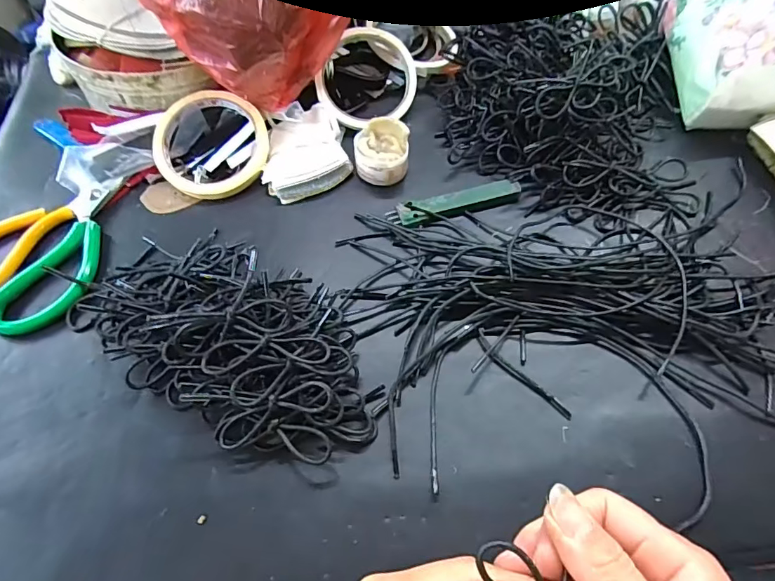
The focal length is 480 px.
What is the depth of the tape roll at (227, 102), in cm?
39.9
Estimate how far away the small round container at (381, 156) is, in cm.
39.1
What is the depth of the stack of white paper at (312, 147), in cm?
40.5
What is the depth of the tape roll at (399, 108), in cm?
43.1
